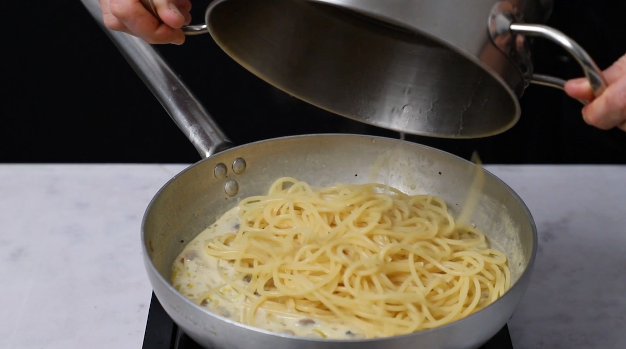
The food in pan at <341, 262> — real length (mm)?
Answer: 259 millimetres
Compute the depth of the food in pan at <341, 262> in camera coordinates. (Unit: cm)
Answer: 73.0 centimetres
